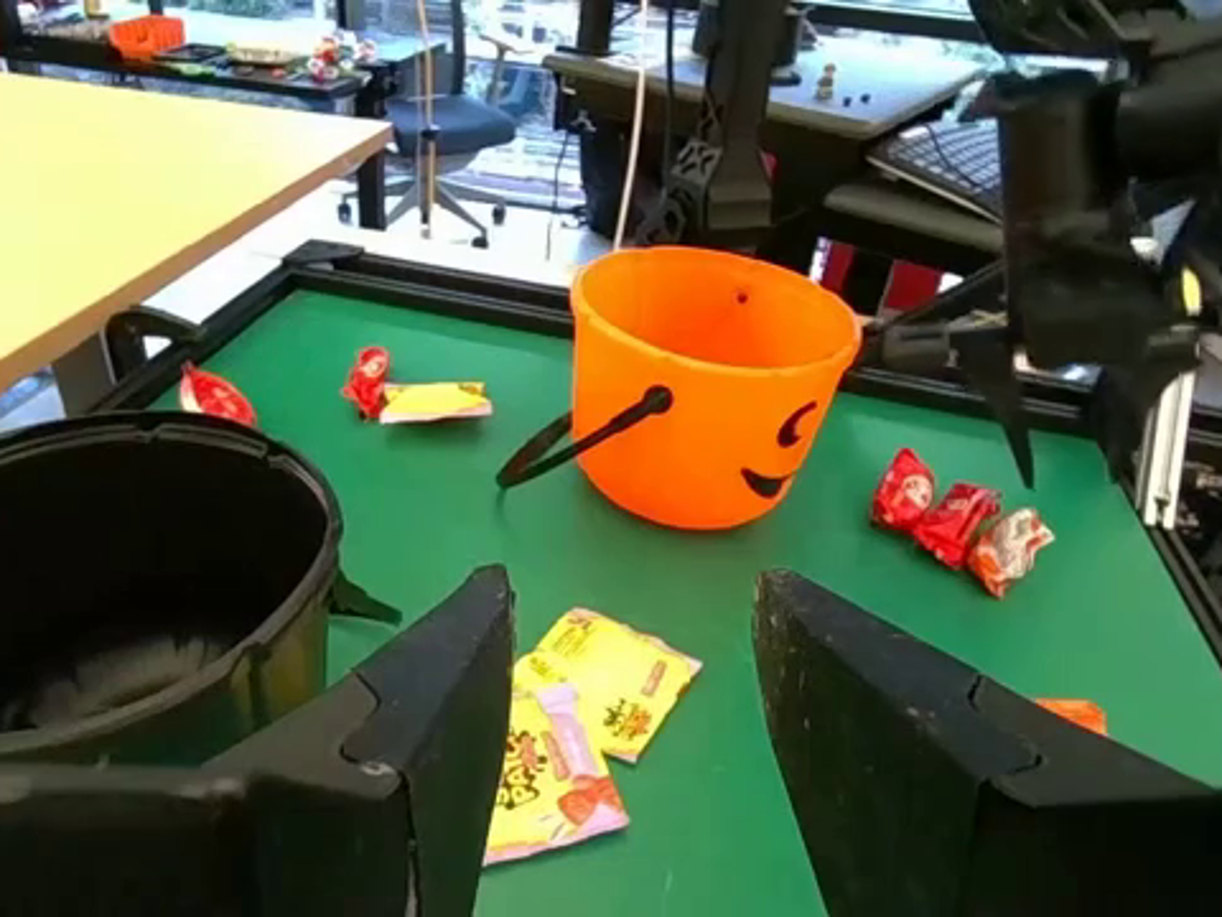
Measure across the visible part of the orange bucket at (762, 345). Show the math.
Physical size: about 14.8 cm
Edge pixels: (577, 351), (809, 442)
Size in the image = sqrt((809 - 577)^2 + (442 - 351)^2) = 249 px
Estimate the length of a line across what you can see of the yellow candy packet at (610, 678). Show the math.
Physical size: about 7.3 cm
Edge pixels: (548, 635), (663, 714)
Size in the image = sqrt((663 - 548)^2 + (714 - 635)^2) = 140 px
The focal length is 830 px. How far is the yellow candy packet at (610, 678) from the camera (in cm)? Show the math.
Depth = focal length * physical size / size in the image = 830 * 7.3 / 140 = 43.3 cm
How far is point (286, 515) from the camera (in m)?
0.36
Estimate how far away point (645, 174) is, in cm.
110.7
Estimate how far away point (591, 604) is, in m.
0.47
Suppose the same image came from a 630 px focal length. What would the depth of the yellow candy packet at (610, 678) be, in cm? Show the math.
Depth = focal length * physical size / size in the image = 630 * 7.3 / 140 = 32.9 cm
